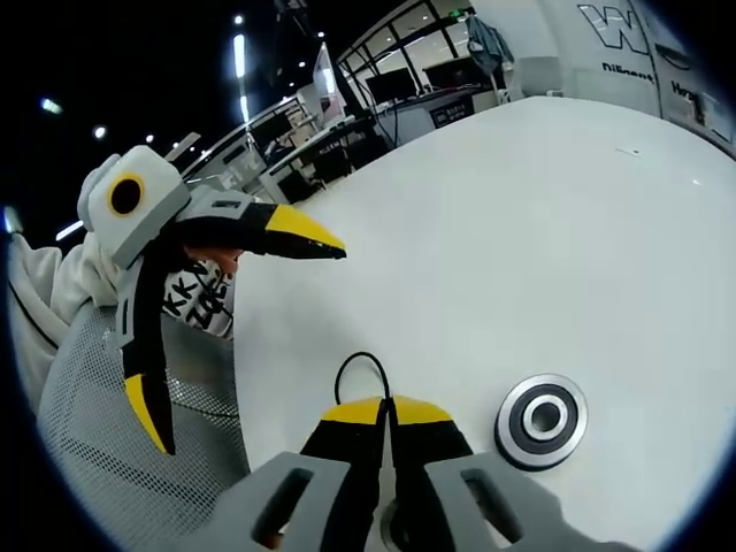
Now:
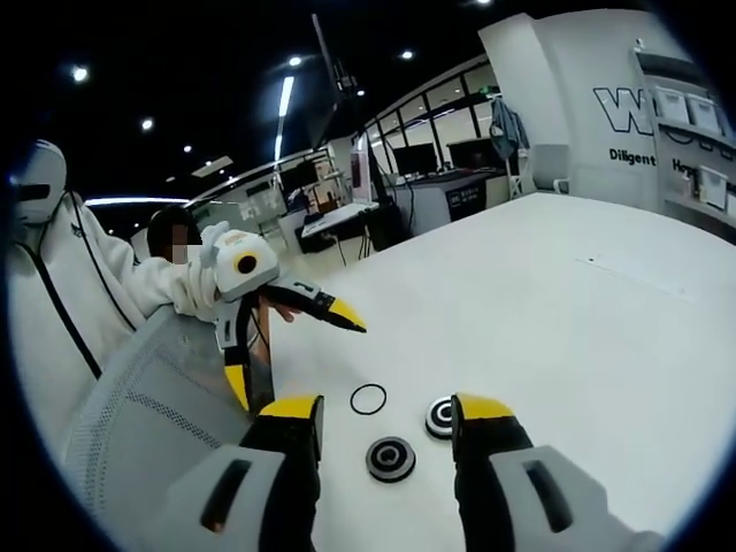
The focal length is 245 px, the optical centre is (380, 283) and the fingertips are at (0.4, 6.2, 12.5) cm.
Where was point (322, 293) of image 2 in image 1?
[255, 205]
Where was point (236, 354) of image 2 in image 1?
[136, 355]
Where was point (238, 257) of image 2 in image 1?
[110, 188]
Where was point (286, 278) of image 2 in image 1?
[202, 202]
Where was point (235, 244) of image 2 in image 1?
[108, 172]
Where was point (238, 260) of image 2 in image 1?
[111, 193]
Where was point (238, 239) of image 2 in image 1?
[114, 165]
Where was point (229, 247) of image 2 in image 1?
[101, 181]
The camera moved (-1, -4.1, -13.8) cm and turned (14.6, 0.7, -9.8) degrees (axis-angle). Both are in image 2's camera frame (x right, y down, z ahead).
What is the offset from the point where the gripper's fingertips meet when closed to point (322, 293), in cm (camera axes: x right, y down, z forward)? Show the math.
Match in image 1: (255, 205)
Lens distortion: too large to triangulate
Depth by eye ~ 27.7 cm
Right of the camera ~ -6.7 cm
Down from the camera ~ 1.2 cm
Offset = (right, down, depth) - fingertips = (-6.7, 1.2, 27.7) - (0.4, 6.2, 12.5) = (-7.1, -5.0, 15.2) cm
If I closed now, would that point be between the fingertips? no
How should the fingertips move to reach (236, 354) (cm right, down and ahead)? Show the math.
Match in image 1: (136, 355)
Lens distortion: too large to triangulate
Depth by eye ~ 20.7 cm
Right of the camera ~ -14.4 cm
Down from the camera ~ 7.2 cm
Offset = (right, down, depth) - fingertips = (-14.4, 7.2, 20.7) - (0.4, 6.2, 12.5) = (-14.8, 1.0, 8.2) cm
If I closed now, would that point be between the fingertips? no
